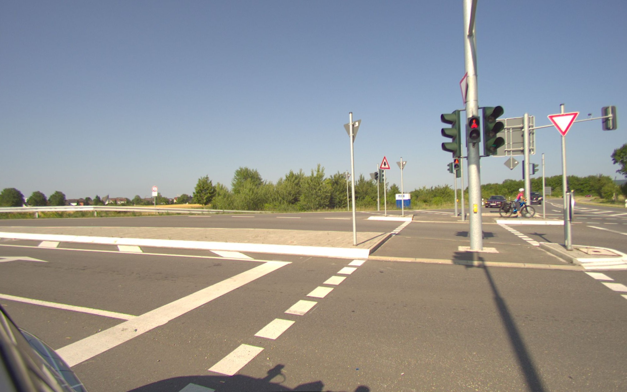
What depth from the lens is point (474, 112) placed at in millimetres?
7887

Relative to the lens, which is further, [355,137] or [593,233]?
[593,233]

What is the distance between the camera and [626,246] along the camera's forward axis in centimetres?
821

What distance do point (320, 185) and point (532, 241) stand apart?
29428 millimetres

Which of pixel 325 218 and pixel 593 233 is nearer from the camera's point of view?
pixel 593 233

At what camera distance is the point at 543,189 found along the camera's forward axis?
647 inches

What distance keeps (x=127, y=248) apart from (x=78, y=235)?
367cm

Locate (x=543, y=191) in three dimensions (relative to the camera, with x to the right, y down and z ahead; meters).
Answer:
(11.80, -0.14, 16.38)

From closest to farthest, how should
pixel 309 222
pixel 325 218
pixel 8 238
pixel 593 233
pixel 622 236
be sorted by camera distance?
1. pixel 622 236
2. pixel 593 233
3. pixel 8 238
4. pixel 309 222
5. pixel 325 218

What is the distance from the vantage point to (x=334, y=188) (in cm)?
4198

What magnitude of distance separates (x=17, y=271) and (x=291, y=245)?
5.76 m

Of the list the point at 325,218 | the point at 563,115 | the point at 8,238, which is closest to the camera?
the point at 563,115

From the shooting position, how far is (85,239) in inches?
425

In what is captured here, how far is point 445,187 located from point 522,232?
60.6 meters

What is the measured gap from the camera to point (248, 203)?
3888cm

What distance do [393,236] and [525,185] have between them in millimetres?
13117

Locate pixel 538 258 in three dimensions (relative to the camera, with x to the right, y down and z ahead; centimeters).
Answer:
(472, 127, 669)

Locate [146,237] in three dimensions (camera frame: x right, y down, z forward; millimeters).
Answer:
(-5228, 1341, 10490)

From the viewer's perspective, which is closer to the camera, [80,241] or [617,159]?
[80,241]

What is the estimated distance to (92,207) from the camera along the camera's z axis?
71.1 feet

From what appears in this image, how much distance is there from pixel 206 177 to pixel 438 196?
43.7 metres

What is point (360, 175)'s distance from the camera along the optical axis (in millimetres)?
51883

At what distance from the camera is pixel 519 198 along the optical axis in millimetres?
18766
